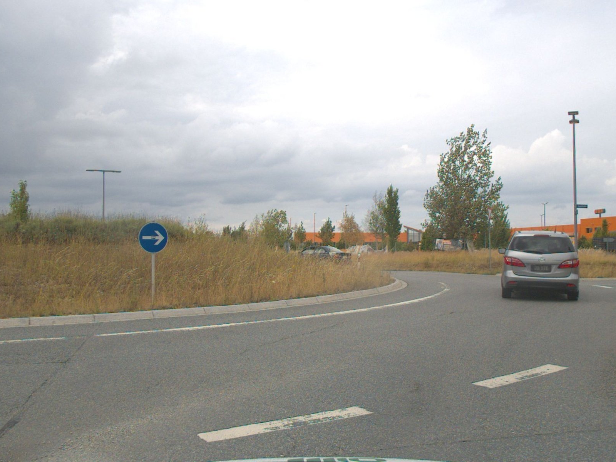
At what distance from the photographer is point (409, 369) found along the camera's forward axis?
22.5ft

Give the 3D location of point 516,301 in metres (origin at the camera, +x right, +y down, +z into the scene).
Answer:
(4.74, 1.53, 14.15)

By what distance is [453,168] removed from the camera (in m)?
52.5

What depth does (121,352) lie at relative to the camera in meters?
7.75

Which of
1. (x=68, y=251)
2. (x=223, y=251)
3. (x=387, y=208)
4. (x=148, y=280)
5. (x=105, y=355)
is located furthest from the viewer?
(x=387, y=208)

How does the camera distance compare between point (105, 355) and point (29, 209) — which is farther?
point (29, 209)

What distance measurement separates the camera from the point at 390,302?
13.4 meters

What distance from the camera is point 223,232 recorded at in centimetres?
2224

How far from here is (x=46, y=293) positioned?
1218 cm

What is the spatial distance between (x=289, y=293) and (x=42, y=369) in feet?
24.2

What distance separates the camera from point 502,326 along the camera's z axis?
10003 mm

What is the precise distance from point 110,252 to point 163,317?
224 inches

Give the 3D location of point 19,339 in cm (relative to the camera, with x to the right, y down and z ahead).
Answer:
(-404, 145, 868)

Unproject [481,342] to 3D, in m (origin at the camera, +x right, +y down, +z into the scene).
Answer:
(2.34, 1.44, 8.42)

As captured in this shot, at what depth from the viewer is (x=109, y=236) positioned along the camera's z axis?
716 inches

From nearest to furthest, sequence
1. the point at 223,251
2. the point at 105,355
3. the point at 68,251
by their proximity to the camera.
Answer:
the point at 105,355, the point at 68,251, the point at 223,251

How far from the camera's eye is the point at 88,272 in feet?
45.6

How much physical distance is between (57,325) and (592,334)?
8.11 metres

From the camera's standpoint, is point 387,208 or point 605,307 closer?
point 605,307

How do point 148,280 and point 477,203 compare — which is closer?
point 148,280

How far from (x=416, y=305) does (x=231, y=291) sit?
12.8 ft

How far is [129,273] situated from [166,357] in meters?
7.21

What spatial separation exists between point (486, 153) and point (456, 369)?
1853 inches
